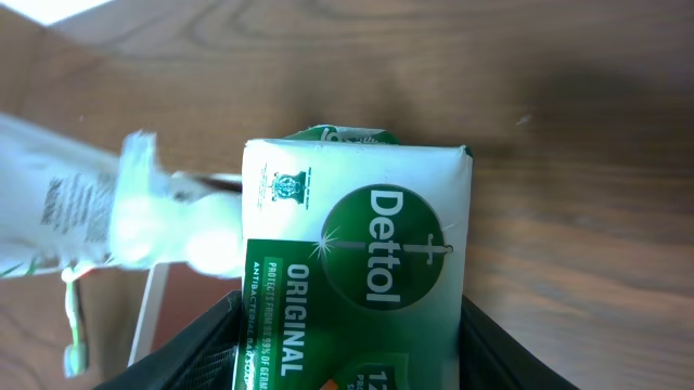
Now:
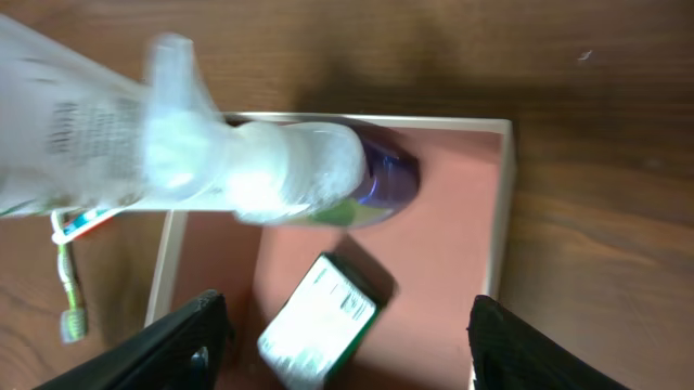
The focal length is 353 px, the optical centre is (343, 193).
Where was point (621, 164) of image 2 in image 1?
[558, 220]
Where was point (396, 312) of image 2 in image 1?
hidden
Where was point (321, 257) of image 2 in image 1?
hidden
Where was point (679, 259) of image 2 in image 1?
[610, 312]
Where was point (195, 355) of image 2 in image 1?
on the gripper
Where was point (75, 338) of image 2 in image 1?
[75, 373]
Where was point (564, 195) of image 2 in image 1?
[509, 248]
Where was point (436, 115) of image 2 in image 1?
hidden
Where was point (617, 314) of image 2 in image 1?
[558, 365]
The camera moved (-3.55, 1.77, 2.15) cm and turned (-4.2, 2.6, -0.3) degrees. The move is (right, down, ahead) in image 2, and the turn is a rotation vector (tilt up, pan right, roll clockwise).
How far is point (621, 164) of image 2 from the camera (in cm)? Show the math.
Same point in image 1: (558, 220)
Lens distortion: small
Corrected for the turn = (558, 220) rotated by (4.2, -2.6, 0.3) degrees = (536, 195)
Parallax in x = 536 - 621 = -85 px
Pixels from centre = 536 - 343 = 193 px
Depth = (focal length * move right - pixels from centre * move ahead) / parallax = (353 * (-3.55) - 193 * 2.15) / (-85) = (-1253.15 - 414.95) / (-85) = -1668.1 / (-85) = 19.6 cm
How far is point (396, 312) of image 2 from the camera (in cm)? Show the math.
Same point in image 1: hidden, so can't triangulate
Depth ≈ 23.9 cm
